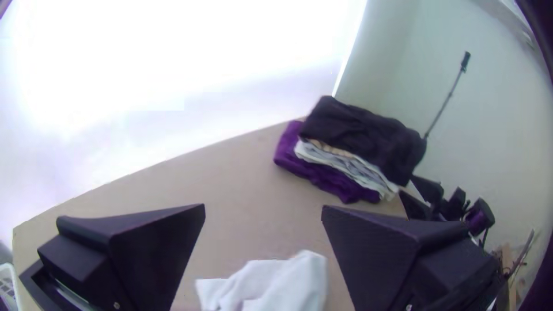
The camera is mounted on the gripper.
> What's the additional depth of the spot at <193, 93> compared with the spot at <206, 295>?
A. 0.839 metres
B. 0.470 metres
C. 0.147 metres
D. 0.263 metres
D
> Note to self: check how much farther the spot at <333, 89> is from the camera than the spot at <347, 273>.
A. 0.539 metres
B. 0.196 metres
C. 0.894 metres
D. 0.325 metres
C
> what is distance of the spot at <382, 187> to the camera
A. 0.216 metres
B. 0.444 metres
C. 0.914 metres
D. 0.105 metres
B
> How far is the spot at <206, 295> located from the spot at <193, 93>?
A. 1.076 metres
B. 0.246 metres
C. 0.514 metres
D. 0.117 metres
C
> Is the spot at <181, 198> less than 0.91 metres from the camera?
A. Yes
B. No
A
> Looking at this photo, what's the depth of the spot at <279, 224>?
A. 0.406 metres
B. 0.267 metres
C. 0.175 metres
A
